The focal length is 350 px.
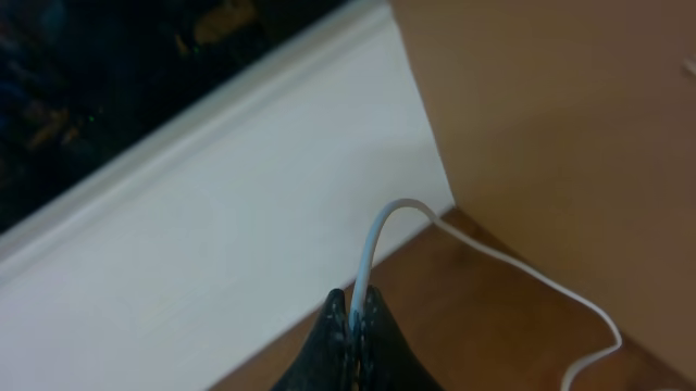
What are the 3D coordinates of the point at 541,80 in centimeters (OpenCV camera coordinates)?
(16.9, -9.8, 30.2)

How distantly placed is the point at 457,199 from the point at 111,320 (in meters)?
0.555

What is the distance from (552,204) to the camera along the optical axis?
397 mm

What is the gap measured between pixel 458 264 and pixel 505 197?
15.0cm

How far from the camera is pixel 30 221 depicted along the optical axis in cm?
38.4

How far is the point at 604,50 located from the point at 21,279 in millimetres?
581

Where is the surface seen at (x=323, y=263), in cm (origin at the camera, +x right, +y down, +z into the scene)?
(-3.5, 11.4, 58.0)

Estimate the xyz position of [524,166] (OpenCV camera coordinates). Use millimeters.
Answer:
(204, -31, 398)

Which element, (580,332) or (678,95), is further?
(580,332)

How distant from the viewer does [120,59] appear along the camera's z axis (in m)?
1.703

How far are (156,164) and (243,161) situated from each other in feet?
0.310

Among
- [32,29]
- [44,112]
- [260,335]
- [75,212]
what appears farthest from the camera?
[44,112]

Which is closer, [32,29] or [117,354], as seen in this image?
[117,354]

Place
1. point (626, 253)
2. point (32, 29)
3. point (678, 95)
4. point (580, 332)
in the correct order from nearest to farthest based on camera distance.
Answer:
point (678, 95) → point (626, 253) → point (580, 332) → point (32, 29)

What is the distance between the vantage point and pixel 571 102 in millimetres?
288

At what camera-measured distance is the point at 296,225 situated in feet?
1.689

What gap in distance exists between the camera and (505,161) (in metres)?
0.427

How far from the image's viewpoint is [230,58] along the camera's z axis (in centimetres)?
189.4

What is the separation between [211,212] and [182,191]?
0.046 metres

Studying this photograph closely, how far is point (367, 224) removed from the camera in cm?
58.1

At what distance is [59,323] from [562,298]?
2.125 feet

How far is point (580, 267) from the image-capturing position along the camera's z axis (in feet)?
1.392
